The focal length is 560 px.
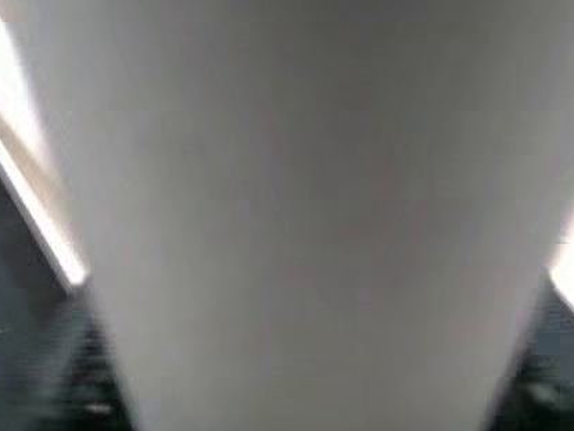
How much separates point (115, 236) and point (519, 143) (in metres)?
0.04

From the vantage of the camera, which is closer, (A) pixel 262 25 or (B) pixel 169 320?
(A) pixel 262 25

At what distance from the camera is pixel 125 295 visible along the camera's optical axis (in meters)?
0.06

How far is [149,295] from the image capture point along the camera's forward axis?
0.06 meters

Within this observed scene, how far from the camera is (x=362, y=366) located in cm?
6.2

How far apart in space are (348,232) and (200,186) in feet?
0.05

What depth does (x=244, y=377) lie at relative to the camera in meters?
0.06

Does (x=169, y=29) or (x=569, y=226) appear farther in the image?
(x=569, y=226)

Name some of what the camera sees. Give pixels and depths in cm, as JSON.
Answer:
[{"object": "leg", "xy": [276, 124], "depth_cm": 4.6}]

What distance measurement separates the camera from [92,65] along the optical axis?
4.7 cm

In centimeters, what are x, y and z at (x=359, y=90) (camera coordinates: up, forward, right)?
(1.0, 4.4, 0.6)

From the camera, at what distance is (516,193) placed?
0.05m

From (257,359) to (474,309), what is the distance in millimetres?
23

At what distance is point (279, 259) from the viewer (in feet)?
0.18

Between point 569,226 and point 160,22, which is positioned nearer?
point 160,22

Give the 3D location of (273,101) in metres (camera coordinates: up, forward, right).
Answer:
(0.009, 0.045, -0.001)

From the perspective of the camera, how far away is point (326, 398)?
2.55 inches
